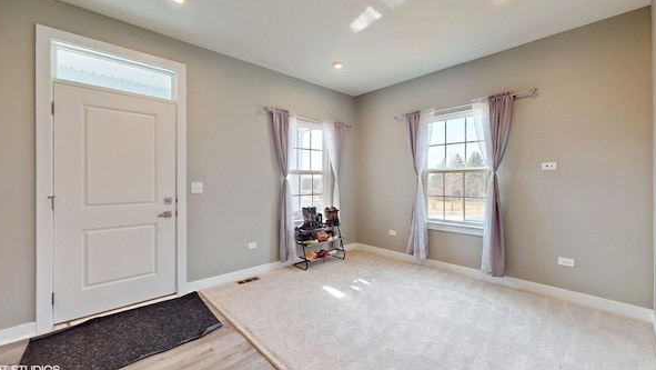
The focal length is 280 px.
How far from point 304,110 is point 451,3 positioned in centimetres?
230

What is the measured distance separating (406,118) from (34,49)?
4.03m

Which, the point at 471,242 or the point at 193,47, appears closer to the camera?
the point at 193,47

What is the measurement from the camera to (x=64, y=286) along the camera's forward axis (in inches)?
91.3

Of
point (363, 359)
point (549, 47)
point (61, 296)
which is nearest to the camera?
point (363, 359)

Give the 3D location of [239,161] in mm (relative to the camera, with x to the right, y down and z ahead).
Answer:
(-1106, -292, 3414)

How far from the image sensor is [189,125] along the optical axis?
300 centimetres

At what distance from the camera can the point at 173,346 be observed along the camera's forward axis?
2.07m

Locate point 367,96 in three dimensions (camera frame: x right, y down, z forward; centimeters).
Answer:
(69, -154, 477)

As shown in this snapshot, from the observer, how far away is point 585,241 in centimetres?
279

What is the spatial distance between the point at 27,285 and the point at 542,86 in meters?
5.12

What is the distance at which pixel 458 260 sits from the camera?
3.68 metres

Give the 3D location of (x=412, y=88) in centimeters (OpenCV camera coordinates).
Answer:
(125, -144, 413)

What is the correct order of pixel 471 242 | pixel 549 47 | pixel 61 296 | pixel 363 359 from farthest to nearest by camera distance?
pixel 471 242
pixel 549 47
pixel 61 296
pixel 363 359

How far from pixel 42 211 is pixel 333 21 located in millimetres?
2988

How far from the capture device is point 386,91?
14.7 ft

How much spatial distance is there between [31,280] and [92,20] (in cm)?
227

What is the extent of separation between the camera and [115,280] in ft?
8.41

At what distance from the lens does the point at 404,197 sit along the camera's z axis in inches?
168

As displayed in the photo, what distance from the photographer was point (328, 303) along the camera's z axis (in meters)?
2.76

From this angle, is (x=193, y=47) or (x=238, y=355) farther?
(x=193, y=47)

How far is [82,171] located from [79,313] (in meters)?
1.23
